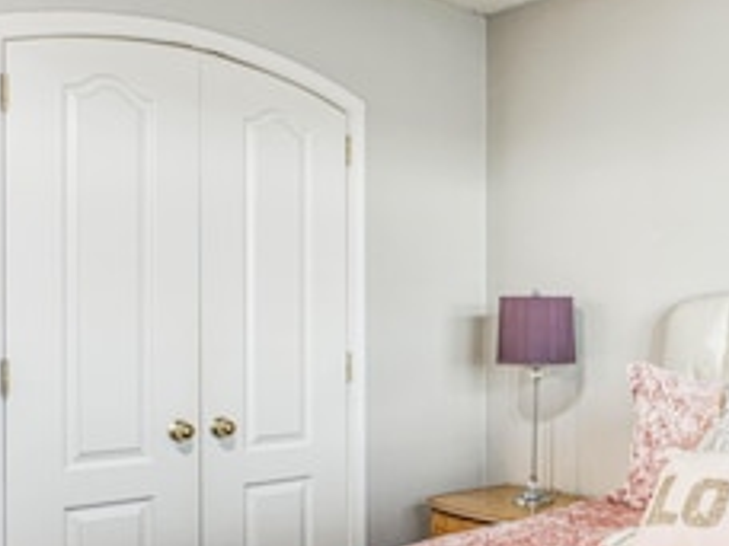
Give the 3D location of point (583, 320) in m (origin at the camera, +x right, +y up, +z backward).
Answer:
(0.85, -0.19, -3.22)

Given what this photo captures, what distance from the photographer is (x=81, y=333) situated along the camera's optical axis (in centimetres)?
282

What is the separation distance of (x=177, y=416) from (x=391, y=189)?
1.17 metres

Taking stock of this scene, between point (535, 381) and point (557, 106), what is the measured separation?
1.11m

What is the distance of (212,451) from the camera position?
3005 millimetres

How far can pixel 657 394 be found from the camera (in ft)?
7.29

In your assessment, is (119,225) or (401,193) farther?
(401,193)

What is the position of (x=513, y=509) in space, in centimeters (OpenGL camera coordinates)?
(52, -83, -290)

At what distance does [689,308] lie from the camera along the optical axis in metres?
2.69

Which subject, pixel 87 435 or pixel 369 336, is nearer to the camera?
pixel 87 435

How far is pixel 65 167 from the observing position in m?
2.85

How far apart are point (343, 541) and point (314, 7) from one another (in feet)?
6.37

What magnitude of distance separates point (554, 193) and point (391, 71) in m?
0.78

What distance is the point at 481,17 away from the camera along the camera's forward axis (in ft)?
12.5

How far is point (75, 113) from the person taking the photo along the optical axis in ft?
9.41

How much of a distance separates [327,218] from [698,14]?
1508mm

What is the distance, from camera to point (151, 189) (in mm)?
2960

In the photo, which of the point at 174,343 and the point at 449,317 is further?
the point at 449,317

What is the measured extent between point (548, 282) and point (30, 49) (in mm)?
1844

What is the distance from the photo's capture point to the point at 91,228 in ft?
9.38

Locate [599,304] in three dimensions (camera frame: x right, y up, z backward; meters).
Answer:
(0.90, -0.12, -3.15)
